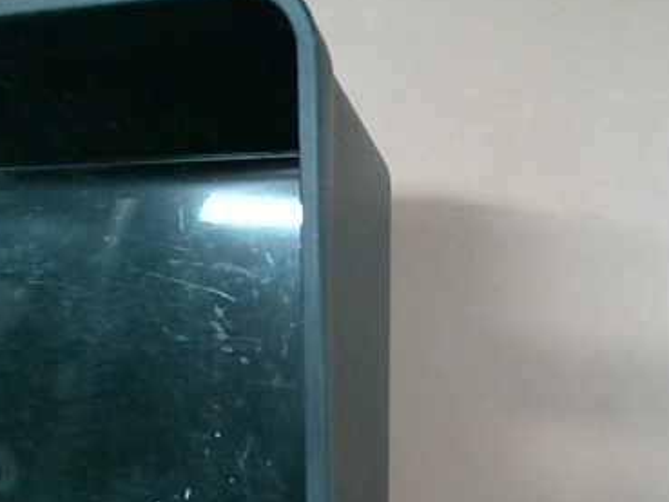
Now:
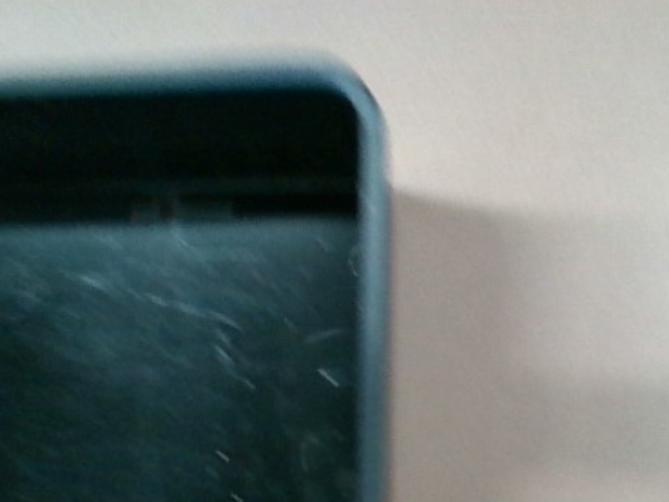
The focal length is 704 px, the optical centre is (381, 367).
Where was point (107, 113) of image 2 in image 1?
moved
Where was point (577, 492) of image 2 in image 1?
out of view
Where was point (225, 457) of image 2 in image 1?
moved
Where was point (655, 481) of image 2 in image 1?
out of view
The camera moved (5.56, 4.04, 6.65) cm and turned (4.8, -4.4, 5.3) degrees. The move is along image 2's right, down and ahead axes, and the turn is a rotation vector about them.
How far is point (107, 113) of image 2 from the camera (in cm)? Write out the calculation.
Match in image 1: it moved, so can't triangulate
Depth by eye ≈ 15.5 cm
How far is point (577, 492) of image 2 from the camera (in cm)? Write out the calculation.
Match in image 1: out of view, so can't triangulate
Depth by eye ≈ 22.9 cm
